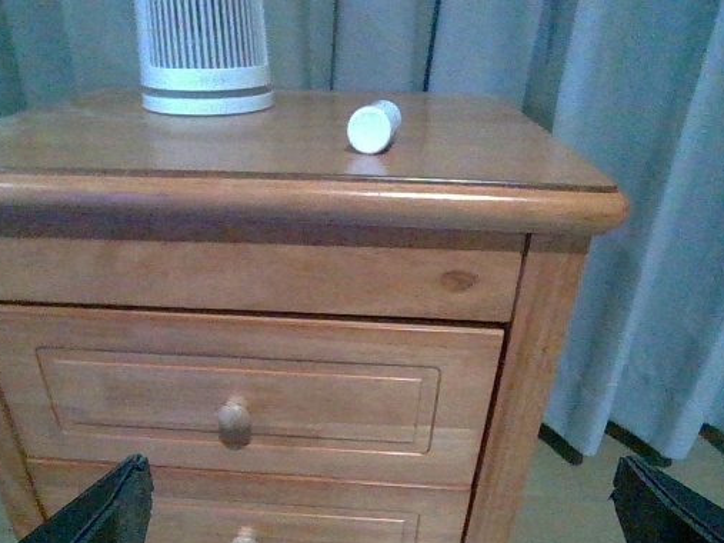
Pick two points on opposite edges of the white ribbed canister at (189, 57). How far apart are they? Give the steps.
Real span ≈ 12.1 cm
Edge pixels: (139, 60), (267, 53)
Span in pixels = √((267 - 139)² + (60 - 53)²) = 128 px
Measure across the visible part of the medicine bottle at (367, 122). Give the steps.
Real span ≈ 3.1 cm
Edge pixels: (352, 115), (393, 136)
Span in pixels = √((393 - 352)² + (136 - 115)²) = 46 px
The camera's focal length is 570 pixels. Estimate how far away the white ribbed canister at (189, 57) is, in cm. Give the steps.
Depth = focal length × real span / span in pixels = 570 × 12.1 / 128 = 53.9 cm
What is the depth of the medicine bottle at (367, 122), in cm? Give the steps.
Depth = focal length × real span / span in pixels = 570 × 3.1 / 46 = 38.4 cm
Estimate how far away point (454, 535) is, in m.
0.502
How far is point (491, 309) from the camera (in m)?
0.378
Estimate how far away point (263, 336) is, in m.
0.399
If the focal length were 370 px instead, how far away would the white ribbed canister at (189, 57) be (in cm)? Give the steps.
Depth = focal length × real span / span in pixels = 370 × 12.1 / 128 = 35.0 cm
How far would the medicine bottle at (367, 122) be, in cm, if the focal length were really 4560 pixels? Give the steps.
Depth = focal length × real span / span in pixels = 4560 × 3.1 / 46 = 307.3 cm
